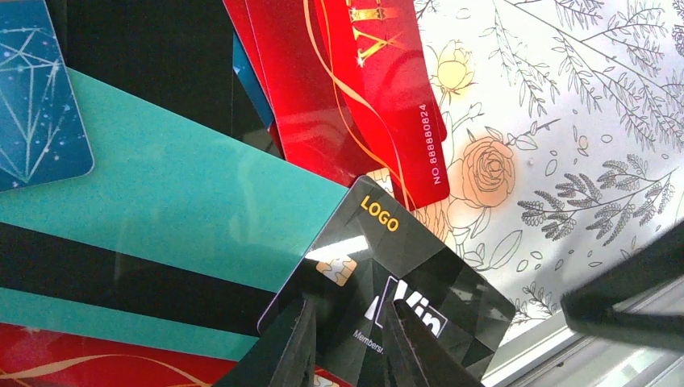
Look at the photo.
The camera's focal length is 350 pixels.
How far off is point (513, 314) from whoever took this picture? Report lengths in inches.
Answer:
approximately 5.3 in
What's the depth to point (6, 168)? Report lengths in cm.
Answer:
approximately 7.2 cm
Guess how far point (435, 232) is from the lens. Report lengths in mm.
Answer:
approximately 120 mm
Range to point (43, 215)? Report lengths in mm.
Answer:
approximately 75 mm
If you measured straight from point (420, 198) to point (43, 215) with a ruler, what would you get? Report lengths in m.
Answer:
approximately 0.100 m
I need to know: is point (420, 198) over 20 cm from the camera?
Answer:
no
